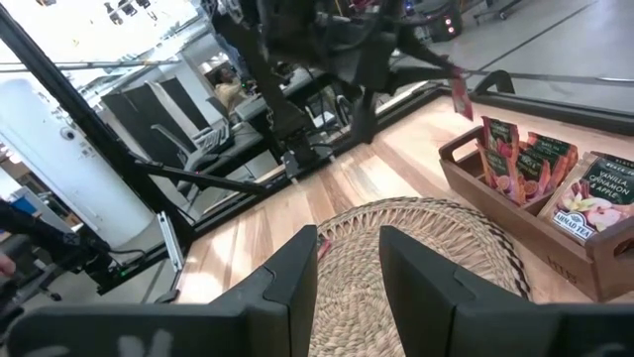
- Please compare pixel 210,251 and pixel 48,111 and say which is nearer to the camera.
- pixel 210,251
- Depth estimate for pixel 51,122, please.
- 3.409 m
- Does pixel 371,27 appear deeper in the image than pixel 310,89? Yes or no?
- no
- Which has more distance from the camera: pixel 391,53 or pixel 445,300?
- pixel 391,53
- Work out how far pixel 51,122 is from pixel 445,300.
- 4.458 m
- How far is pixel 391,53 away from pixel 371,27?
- 0.028 m
